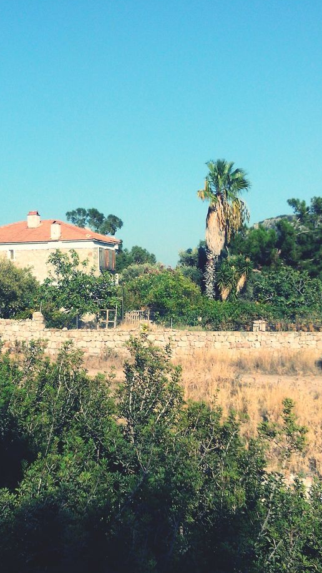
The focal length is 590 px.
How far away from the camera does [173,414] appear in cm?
702

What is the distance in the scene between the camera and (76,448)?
6335 mm

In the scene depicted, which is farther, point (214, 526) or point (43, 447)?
point (43, 447)

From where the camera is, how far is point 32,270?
36035 millimetres

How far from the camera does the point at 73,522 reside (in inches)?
186

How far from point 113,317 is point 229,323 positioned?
605 cm

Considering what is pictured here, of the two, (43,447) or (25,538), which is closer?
(25,538)

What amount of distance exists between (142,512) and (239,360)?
16786 mm

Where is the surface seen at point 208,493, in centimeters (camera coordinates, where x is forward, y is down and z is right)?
(524, 186, 43)

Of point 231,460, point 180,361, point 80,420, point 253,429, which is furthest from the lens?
point 180,361

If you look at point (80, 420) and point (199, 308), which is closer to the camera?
point (80, 420)

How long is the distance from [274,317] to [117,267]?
112 ft

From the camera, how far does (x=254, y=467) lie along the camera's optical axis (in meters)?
5.66

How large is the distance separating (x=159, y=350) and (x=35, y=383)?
1.74 m

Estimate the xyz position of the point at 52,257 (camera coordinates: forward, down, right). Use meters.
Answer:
(29.93, -1.46, -5.52)

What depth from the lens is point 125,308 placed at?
30.6 metres

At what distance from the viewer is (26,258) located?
36397 millimetres

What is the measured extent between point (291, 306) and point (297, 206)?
10388 mm

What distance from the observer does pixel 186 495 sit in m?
5.22

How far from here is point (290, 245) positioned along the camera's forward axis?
115 feet

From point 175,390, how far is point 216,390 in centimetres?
889

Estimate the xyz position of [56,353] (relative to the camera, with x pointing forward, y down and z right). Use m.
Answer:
(21.15, 2.43, -3.79)

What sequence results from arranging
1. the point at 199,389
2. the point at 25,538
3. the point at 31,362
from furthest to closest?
the point at 199,389, the point at 31,362, the point at 25,538
